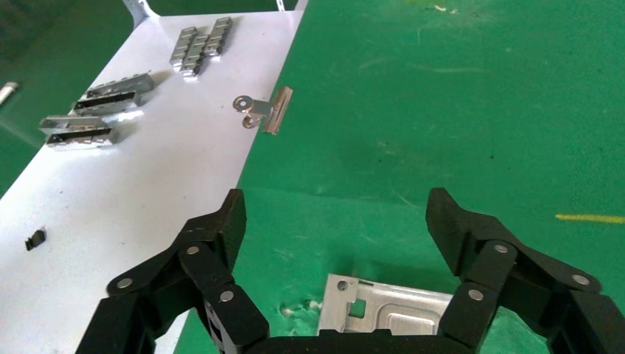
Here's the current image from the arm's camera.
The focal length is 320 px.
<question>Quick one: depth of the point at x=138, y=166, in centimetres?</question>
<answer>Looks like 54 centimetres.</answer>
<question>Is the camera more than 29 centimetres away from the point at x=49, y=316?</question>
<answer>Yes.</answer>
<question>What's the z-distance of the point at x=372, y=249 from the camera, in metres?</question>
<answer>That's 0.28 metres.</answer>
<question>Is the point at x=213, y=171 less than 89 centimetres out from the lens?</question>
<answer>Yes.</answer>
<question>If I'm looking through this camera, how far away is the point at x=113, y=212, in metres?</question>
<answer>It's 0.49 metres away.</answer>
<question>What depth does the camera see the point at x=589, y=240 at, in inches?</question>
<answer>Its depth is about 10 inches.</answer>
